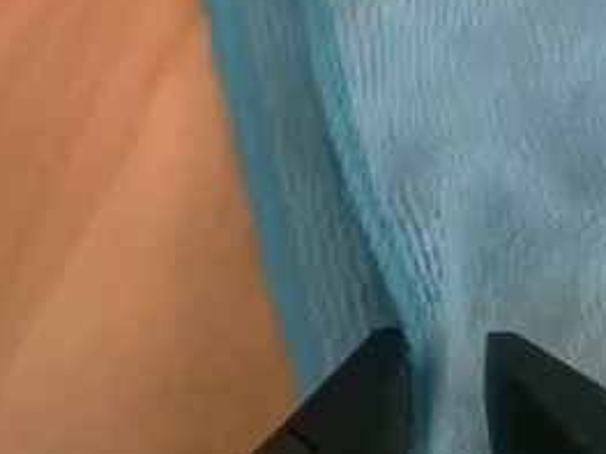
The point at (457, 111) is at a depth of 0.123 meters.
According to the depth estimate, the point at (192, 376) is 0.117 meters from the camera.
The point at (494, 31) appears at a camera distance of 0.128 meters.
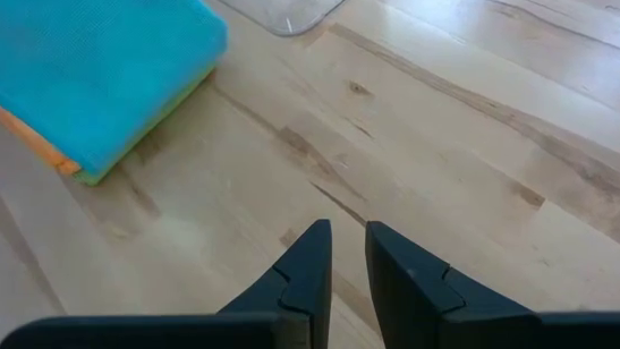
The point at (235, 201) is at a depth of 0.266 meters.
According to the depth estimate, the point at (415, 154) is 0.256 meters from the camera.
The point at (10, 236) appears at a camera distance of 0.291 meters.
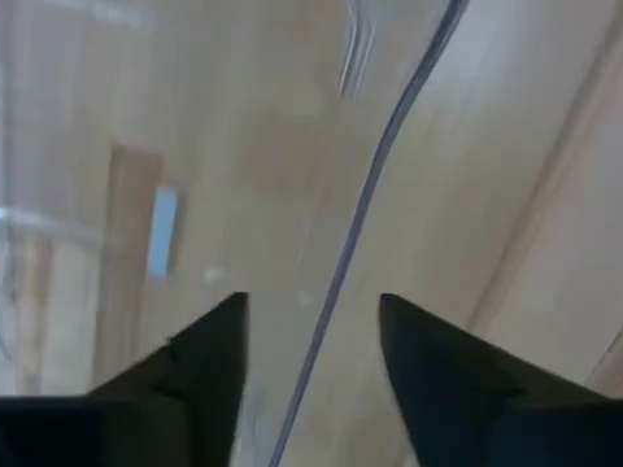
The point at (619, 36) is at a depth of 0.143 meters.
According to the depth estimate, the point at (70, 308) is 0.199 meters from the camera.
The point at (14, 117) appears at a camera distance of 0.168 meters.
